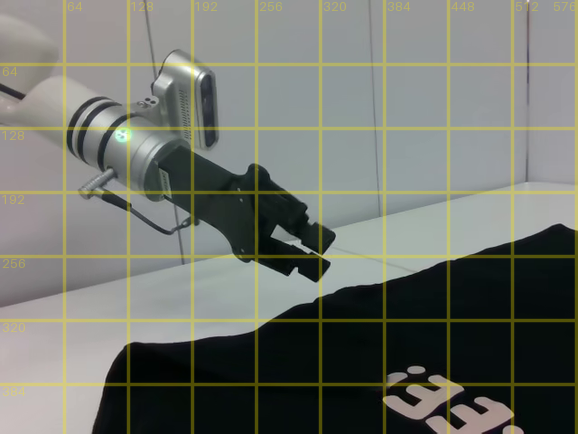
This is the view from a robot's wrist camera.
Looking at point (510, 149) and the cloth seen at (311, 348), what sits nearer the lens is the cloth seen at (311, 348).
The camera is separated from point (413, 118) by 101.7 cm.
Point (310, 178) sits 93.4 cm from the camera.
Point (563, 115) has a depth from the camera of 109.4 cm.
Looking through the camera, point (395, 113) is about 99.5 cm away.
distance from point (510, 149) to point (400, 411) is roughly 90.4 cm
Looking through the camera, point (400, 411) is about 38.4 cm away.
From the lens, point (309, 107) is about 90.7 cm away.
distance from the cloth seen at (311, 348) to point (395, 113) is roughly 61.8 cm
